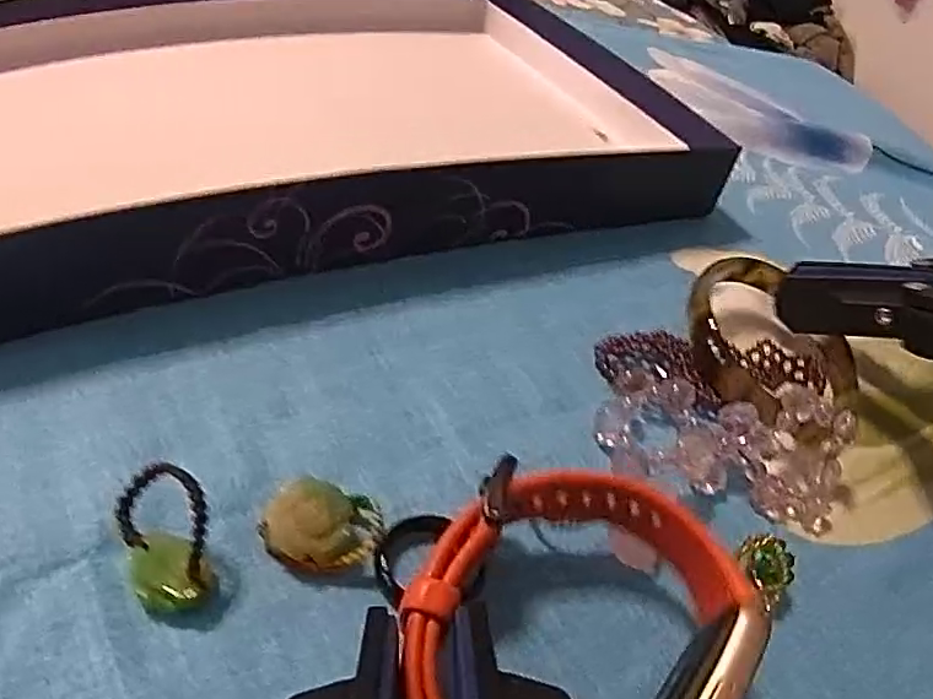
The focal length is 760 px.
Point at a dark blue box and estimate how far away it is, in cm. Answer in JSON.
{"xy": [118, 292], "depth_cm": 17.4}
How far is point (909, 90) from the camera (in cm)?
130.4
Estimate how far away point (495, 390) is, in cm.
18.6
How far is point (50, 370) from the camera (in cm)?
16.3
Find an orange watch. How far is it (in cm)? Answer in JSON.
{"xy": [583, 508], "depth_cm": 14.9}
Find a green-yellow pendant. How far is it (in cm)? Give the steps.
Pixel: (314, 525)
Edge pixels: (263, 507), (372, 551)
Size in the image = √((372 - 263)² + (551 - 507)²) = 118 px
Physical size ≈ 2.3 cm
Depth = focal length · physical size / size in the image = 760 · 2.3 / 118 = 14.8 cm
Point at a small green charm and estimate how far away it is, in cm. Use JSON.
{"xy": [766, 561], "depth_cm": 15.8}
